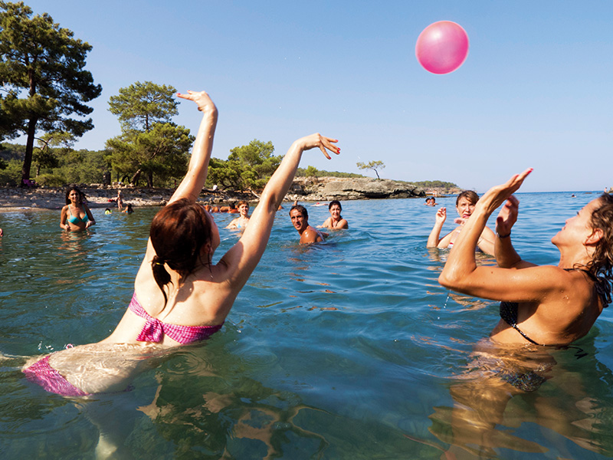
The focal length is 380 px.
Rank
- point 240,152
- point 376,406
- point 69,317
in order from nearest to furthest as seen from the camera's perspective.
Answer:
point 376,406, point 69,317, point 240,152

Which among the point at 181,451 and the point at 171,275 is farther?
the point at 171,275

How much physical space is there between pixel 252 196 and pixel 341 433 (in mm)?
41702

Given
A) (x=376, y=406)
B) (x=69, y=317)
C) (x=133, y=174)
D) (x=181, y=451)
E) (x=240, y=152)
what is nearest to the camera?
(x=181, y=451)

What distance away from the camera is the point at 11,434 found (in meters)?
2.13

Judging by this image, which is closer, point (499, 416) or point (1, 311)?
point (499, 416)

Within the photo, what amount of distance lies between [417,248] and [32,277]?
709cm

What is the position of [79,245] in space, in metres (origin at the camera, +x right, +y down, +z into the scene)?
(-5.24, 0.36, 8.73)

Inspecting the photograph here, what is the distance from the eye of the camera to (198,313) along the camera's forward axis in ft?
8.57

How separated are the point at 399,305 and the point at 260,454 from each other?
2872 millimetres

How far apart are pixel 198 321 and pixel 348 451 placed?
4.18 feet

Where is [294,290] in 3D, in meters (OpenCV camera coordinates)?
(-0.16, 0.83, 5.24)

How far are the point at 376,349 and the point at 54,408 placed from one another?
94.6 inches

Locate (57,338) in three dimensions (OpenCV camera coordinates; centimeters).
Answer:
(-238, 104, 363)

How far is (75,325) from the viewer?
3938 mm

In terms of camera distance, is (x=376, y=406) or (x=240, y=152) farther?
(x=240, y=152)

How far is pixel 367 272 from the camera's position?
624 centimetres

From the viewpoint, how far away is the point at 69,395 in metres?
2.49

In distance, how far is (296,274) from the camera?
6.16m

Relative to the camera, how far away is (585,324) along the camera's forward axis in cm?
262

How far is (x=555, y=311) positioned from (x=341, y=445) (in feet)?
5.25

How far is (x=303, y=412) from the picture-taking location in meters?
2.36

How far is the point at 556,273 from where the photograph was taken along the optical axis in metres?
2.28
